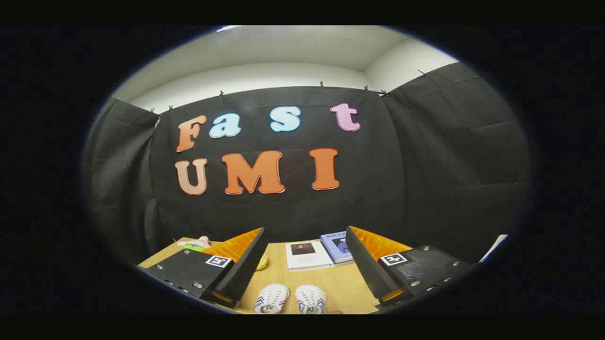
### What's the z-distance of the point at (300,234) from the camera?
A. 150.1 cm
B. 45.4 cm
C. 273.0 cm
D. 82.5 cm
D

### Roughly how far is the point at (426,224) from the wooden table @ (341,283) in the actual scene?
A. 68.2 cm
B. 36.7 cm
A

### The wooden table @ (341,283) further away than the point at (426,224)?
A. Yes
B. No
B

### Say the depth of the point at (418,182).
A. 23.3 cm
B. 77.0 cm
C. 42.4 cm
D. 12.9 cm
B

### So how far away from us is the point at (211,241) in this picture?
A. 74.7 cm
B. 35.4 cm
A

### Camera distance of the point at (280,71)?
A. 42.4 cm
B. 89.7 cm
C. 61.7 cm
B

